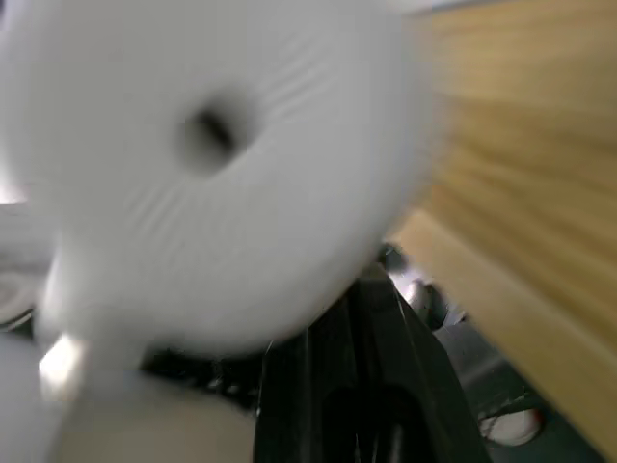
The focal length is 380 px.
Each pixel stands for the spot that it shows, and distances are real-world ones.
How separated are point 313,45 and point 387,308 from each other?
4.6 cm

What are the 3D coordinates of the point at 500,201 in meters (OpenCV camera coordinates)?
(0.172, -0.026, 0.338)

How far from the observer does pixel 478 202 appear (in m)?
0.36

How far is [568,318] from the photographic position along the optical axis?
0.848 feet

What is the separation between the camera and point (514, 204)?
12.75 inches

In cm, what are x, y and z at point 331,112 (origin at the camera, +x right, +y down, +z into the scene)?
(0.3, -1.8, 5.8)

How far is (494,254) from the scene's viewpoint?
33.0 centimetres

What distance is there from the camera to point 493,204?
344 millimetres

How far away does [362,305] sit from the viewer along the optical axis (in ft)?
0.23

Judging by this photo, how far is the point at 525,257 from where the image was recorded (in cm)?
30.0

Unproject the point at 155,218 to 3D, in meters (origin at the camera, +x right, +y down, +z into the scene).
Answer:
(-0.025, -0.002, 0.061)

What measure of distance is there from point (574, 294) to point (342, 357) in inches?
10.58

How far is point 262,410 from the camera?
0.187ft

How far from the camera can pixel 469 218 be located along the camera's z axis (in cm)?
36.6
